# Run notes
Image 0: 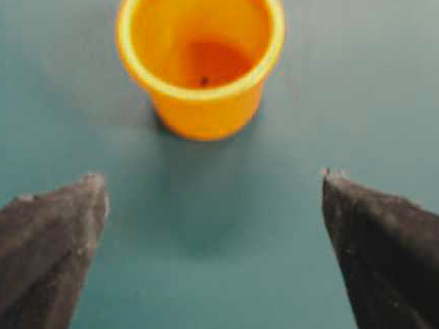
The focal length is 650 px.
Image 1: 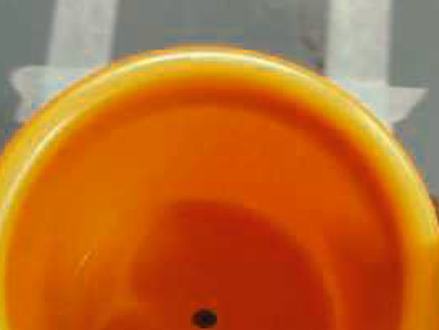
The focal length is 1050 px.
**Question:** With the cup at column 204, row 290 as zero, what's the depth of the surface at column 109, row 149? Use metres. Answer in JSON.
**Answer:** {"result_m": -0.021}

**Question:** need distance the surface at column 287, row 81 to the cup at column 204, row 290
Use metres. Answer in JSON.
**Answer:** {"result_m": 0.040}

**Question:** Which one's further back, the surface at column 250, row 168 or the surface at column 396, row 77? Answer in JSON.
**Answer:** {"result": "surface at column 396, row 77"}

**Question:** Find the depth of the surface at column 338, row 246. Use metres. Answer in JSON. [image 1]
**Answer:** {"result_m": 0.136}

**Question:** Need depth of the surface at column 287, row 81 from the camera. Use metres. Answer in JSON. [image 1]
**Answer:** {"result_m": 0.125}

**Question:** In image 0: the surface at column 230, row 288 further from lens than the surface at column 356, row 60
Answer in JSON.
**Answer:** {"result": false}

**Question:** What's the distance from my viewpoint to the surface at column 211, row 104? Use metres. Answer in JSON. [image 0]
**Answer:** {"result_m": 0.213}

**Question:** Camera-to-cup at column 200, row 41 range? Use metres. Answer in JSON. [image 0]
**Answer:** {"result_m": 0.267}

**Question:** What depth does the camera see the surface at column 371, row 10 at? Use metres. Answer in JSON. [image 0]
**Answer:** {"result_m": 0.301}

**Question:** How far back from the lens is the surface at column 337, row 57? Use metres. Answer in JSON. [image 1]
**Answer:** {"result_m": 0.192}

